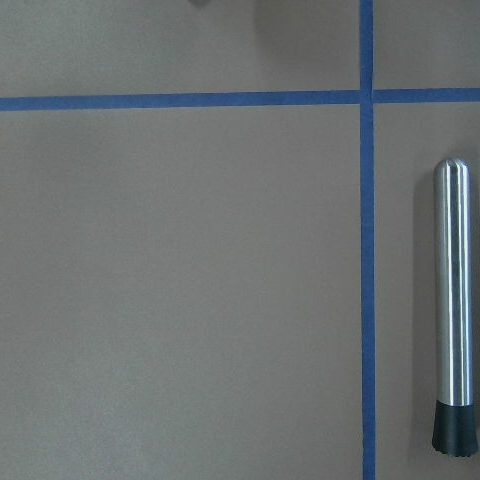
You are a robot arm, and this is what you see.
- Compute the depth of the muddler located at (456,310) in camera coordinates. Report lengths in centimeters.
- 33 cm from the camera.
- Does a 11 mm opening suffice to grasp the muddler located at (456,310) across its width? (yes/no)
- No
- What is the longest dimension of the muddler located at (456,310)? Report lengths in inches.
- That's around 8 in.
